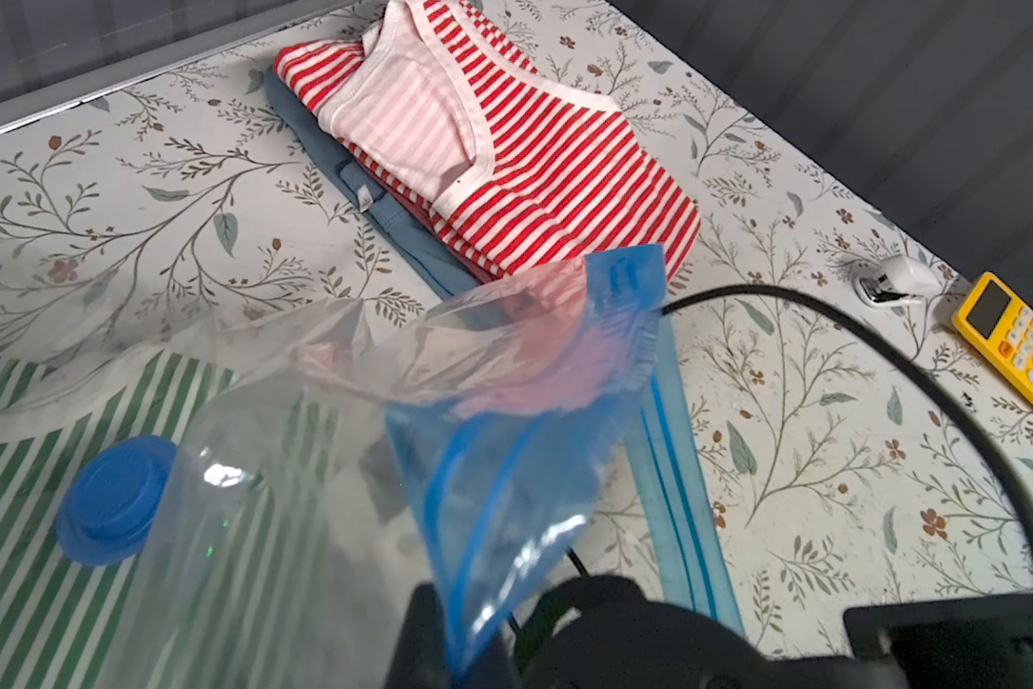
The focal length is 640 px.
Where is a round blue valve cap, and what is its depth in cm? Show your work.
Location: (100, 525)
Endpoints: (73, 484), (155, 512)
Size in the image = √((155 - 73)² + (512 - 484)²) = 87 px
Real size ≈ 3.5 cm
Distance = focal length × real size / size in the image = 640 × 3.5 / 87 = 25.7 cm
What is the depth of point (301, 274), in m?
0.39
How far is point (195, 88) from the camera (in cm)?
45.8
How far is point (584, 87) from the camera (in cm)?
57.9
